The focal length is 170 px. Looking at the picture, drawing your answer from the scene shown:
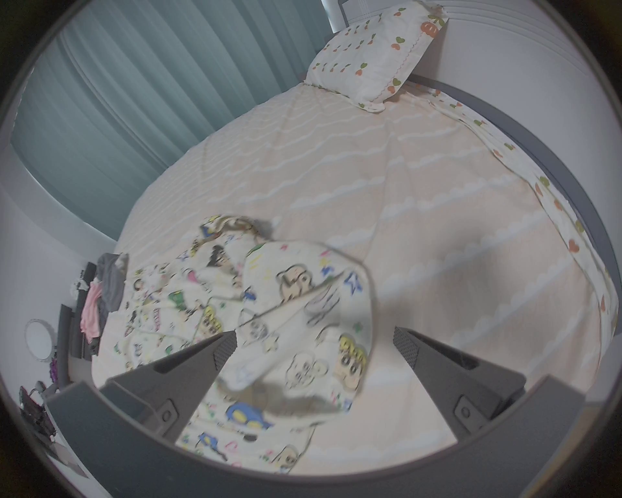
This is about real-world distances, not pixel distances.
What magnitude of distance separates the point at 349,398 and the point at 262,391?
3.58 inches

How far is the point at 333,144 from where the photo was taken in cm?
29.3

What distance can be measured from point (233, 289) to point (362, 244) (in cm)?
15.9

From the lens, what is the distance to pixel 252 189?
0.312 meters

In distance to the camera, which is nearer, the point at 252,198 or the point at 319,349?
the point at 319,349

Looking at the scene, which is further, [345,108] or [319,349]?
[345,108]

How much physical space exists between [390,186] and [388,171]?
0.110ft

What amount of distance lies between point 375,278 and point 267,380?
155 millimetres

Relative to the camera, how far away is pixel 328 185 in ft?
0.783

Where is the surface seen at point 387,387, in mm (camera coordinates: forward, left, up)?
(113, -68, -122)

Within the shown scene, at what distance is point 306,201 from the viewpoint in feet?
0.778

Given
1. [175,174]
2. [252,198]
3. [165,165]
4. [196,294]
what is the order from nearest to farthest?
1. [196,294]
2. [252,198]
3. [175,174]
4. [165,165]

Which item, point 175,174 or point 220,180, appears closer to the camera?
point 220,180

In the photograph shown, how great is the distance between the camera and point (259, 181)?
0.315 metres

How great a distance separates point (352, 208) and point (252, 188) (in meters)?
0.209

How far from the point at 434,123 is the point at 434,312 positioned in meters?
0.368

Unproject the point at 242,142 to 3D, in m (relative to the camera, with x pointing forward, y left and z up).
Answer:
(0.486, 0.230, 0.361)

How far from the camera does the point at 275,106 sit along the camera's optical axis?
589mm

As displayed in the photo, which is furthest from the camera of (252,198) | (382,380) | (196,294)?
(252,198)

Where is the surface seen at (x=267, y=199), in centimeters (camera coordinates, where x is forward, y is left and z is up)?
(27.9, 7.5, 8.6)

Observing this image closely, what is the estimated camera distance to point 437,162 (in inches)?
7.91

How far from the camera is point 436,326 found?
0.403 ft

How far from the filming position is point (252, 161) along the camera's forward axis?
376 millimetres
